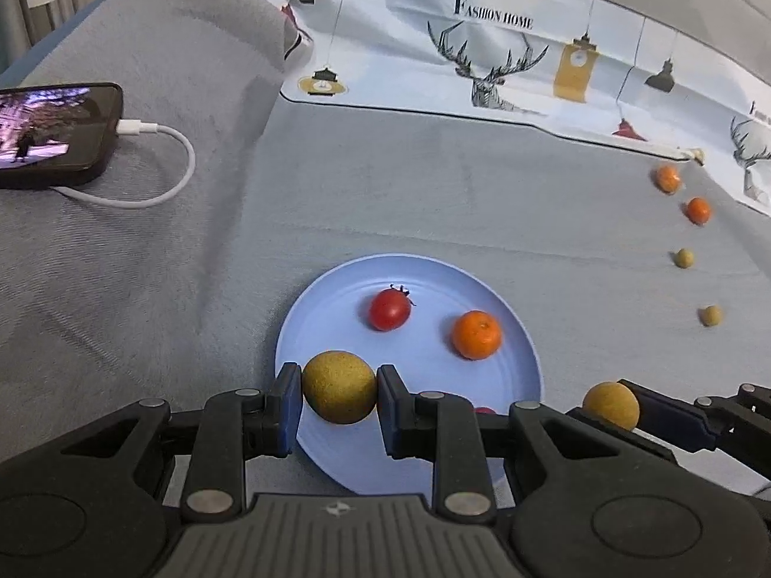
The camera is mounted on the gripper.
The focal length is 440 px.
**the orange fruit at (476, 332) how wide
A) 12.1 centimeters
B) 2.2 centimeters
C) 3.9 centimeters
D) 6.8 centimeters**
C

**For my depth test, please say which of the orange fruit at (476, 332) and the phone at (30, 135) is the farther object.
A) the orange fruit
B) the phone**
A

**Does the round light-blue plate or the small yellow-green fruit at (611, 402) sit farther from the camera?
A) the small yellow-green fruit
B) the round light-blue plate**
B

